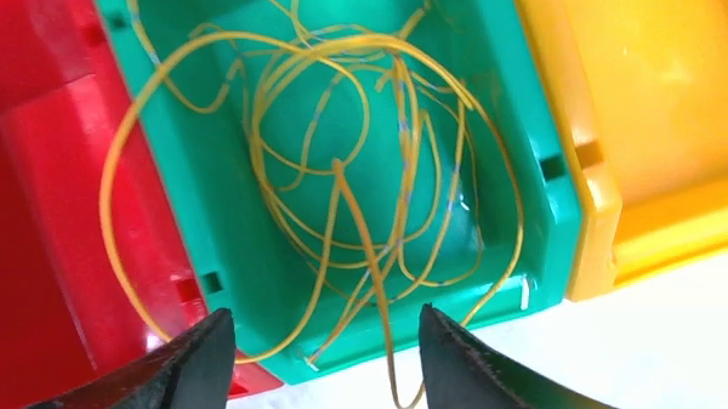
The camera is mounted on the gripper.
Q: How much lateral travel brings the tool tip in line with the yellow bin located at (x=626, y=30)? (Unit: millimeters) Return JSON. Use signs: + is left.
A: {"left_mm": -127}
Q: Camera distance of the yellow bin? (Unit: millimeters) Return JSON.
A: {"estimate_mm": 201}
